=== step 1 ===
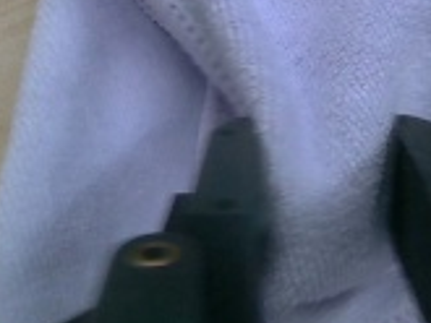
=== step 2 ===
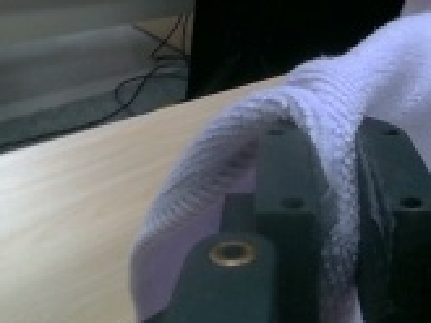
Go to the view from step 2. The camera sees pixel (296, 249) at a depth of 81 mm.
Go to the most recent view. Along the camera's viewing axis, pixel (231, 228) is 88 mm out.
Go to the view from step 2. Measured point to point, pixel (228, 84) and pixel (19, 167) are 1192 mm apart.
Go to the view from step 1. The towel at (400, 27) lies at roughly 111 mm from the camera.
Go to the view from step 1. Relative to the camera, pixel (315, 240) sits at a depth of 92 mm.
